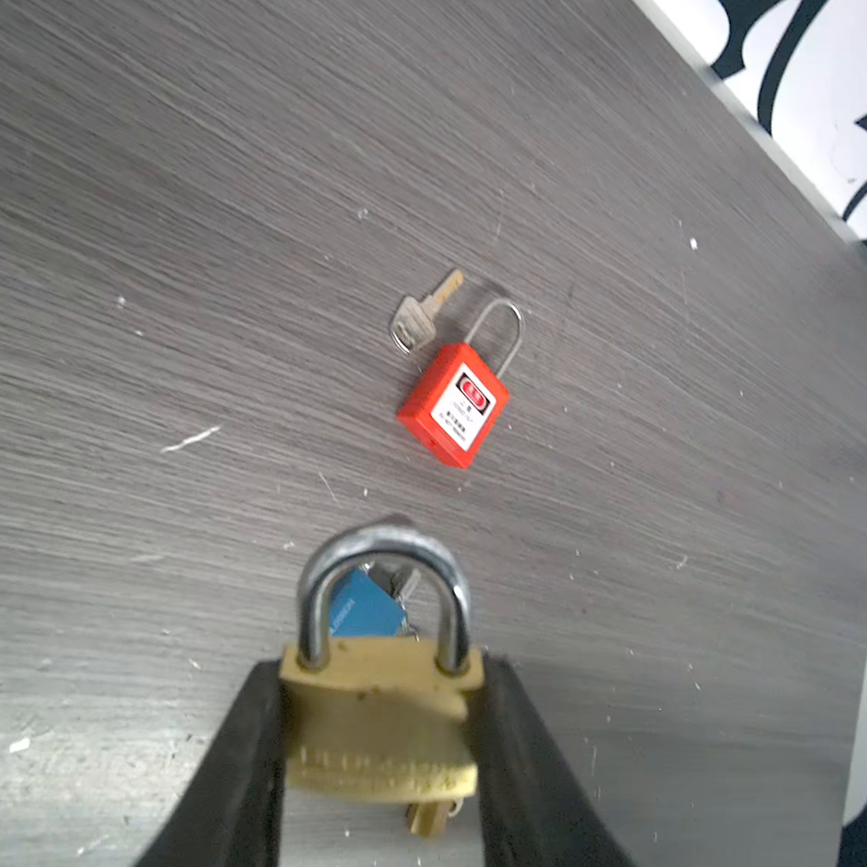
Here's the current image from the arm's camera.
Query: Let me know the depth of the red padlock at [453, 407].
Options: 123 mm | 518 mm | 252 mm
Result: 252 mm
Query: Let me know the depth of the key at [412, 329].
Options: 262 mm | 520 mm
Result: 262 mm
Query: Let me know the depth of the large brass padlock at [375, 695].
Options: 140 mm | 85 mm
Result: 85 mm
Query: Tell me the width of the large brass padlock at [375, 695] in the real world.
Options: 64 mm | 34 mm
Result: 34 mm
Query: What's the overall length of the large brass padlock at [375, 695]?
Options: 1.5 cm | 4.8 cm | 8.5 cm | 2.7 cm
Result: 4.8 cm
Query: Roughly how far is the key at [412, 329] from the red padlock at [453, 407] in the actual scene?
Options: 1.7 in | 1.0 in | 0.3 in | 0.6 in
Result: 1.7 in
